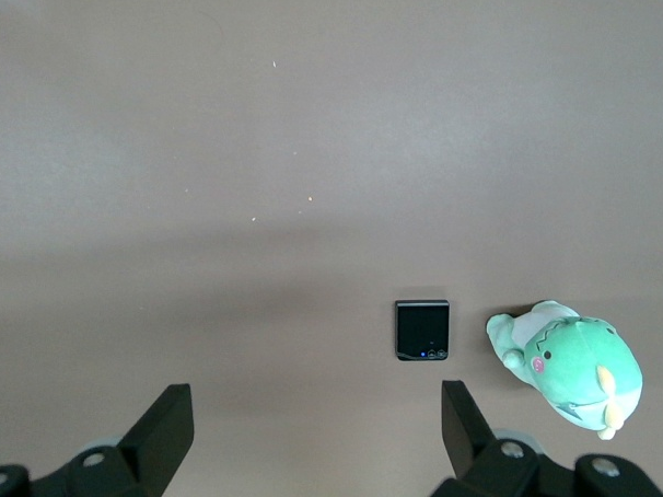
Does the black phone at (421,319) lie left or right of the jaws? Reply in plain English. -> It's right for the black phone at (421,319).
Tell the distance of the fingers tips to the plush toy at (569,355). Reply in plain English. -> 0.345m away.
How much reach is still needed along the approach axis to get level with the black phone at (421,319)? Reply in plain English. -> About 0.402m along the axis.
